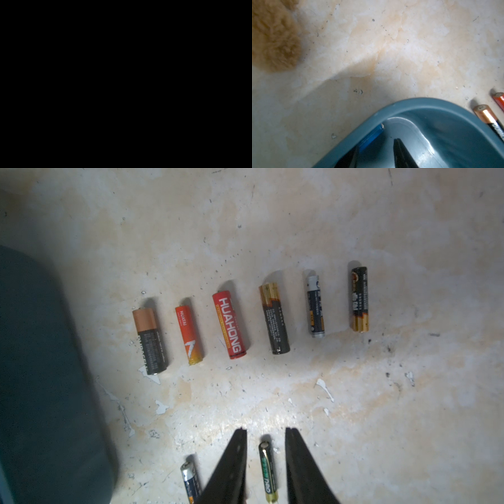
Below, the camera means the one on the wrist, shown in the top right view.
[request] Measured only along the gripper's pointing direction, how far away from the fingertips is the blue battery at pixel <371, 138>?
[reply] 0.8 centimeters
